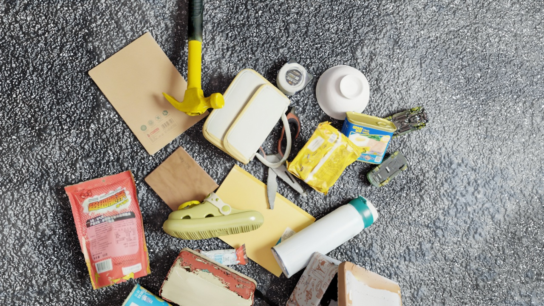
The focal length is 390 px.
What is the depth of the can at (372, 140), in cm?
79.5
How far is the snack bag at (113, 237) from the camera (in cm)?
74.9
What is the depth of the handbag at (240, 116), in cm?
77.1
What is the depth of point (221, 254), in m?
0.768
